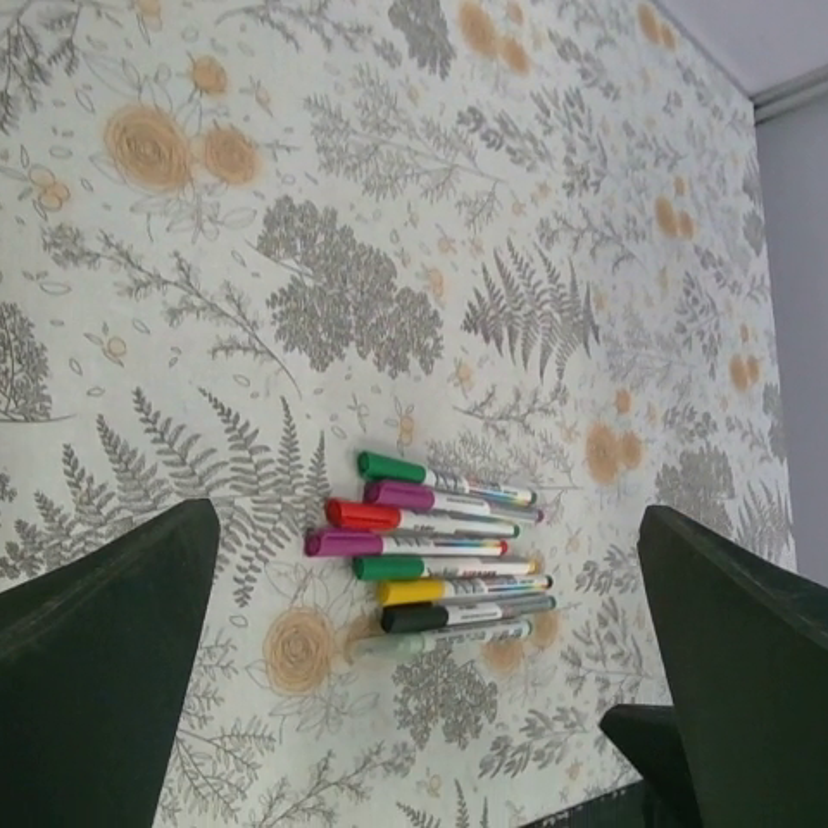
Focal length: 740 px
Query: What is the forward (approach-axis) distance from the jaw tips to the green cap at (380, 466)? No need to be exact.
Result: About 15 cm.
Query: Check: the green cap at (380, 466) lies to the left of the end effector? Yes or no?
Result: Yes.
